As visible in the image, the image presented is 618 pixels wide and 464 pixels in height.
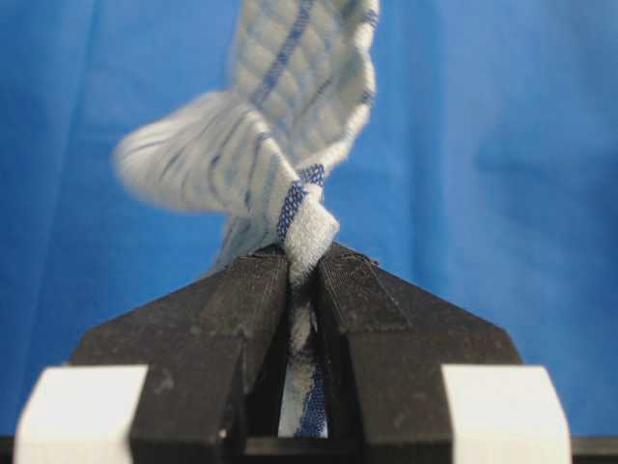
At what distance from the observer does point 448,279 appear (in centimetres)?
46.8

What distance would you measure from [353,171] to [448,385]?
0.423 meters

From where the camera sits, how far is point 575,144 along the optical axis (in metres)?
0.520

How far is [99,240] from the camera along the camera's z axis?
0.461 metres

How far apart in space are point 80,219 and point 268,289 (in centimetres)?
38.7

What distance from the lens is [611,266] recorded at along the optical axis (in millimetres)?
480

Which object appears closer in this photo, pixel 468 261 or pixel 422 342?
pixel 422 342

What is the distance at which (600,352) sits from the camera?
0.450 m

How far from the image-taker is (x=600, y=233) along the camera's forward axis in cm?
49.0

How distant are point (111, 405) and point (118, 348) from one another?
1.5 cm

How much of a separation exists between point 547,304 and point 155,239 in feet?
0.988

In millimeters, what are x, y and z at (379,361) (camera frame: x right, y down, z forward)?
(12, 19, 88)

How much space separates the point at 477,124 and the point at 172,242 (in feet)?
0.893

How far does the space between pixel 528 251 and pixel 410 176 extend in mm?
109

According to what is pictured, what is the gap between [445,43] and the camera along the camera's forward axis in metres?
0.548

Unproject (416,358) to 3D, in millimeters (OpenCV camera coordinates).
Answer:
(17, 19, 88)

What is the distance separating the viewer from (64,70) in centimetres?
51.6

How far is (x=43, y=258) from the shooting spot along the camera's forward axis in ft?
1.484

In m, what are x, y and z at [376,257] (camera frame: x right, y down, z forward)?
(0.060, 0.023, 0.471)

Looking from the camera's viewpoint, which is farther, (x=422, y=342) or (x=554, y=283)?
(x=554, y=283)
